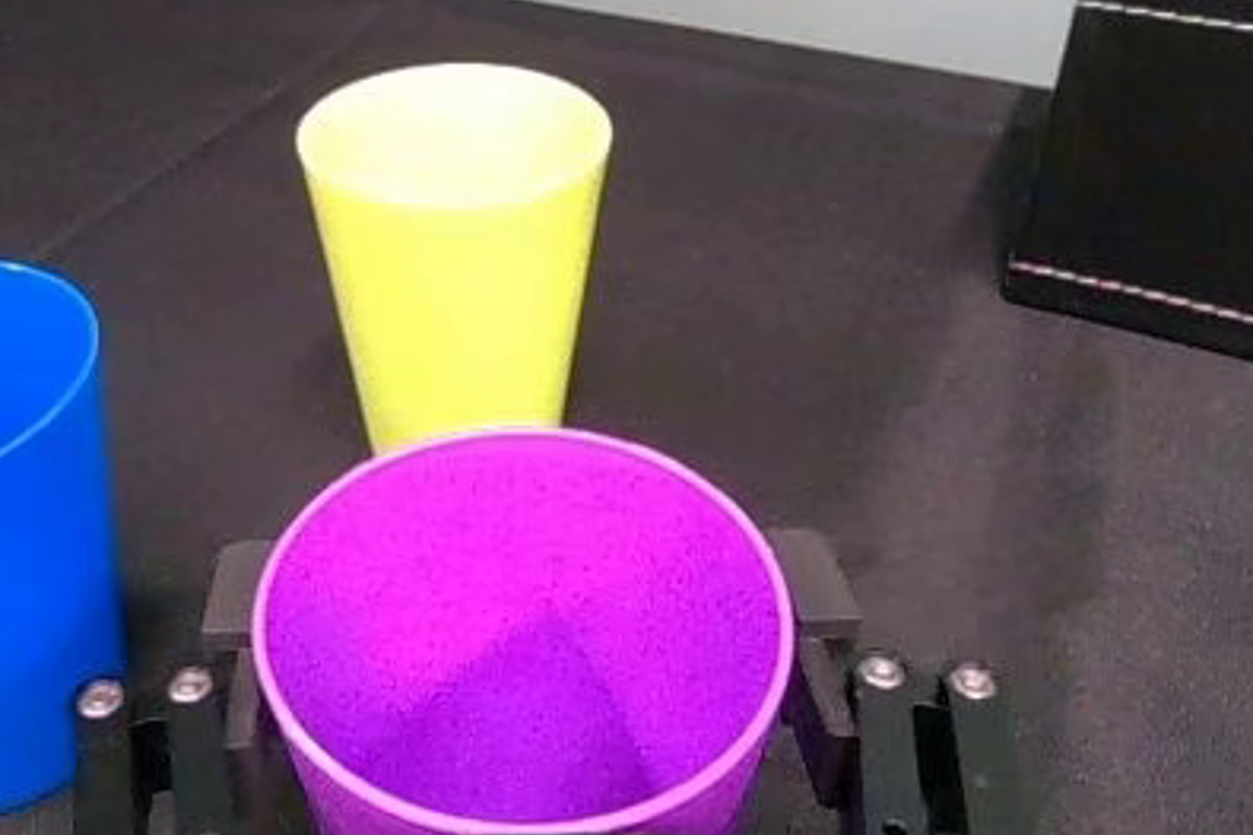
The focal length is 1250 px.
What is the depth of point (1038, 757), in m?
0.22
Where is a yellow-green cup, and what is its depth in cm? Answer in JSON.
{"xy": [448, 173], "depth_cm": 28.7}
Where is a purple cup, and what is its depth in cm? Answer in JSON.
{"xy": [528, 627], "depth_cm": 18.9}
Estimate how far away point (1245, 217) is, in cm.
29.4
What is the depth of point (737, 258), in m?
0.36
